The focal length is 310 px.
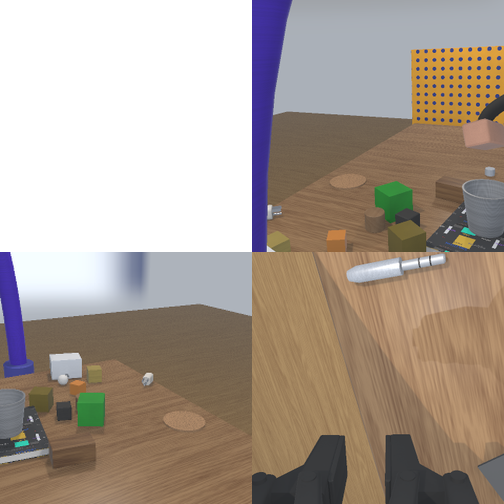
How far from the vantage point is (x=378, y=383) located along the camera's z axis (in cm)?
25.9

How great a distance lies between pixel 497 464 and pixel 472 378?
0.242 feet

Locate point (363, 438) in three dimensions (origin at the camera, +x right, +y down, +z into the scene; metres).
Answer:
(-0.057, 0.241, 1.256)

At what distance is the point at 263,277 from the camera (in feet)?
3.831

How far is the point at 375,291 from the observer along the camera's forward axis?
234 millimetres

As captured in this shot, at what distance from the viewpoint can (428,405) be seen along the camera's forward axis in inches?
9.86

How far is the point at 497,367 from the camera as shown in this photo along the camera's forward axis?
0.731ft

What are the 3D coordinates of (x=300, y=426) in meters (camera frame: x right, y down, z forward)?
(-0.327, 0.207, 1.343)

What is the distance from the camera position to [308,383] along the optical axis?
125.8cm

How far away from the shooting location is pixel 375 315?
24.1cm

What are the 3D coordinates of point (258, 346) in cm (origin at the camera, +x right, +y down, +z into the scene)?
(-48.0, -12.8, 127.8)

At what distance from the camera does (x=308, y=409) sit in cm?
130.0

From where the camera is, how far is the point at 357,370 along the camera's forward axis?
0.261 metres
